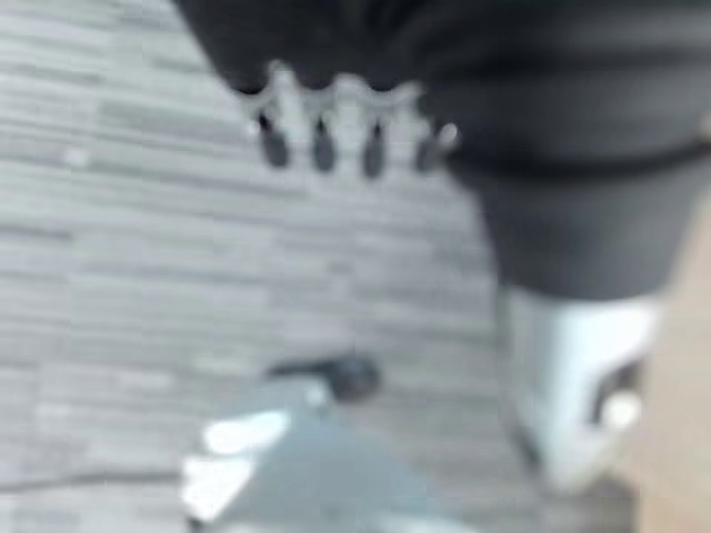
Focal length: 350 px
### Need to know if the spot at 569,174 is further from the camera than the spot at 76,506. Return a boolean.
False

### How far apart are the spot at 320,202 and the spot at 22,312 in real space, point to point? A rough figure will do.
433 mm

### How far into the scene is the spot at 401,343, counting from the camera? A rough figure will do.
556 mm

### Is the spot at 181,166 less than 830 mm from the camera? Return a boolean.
True

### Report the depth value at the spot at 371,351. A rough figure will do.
548 mm

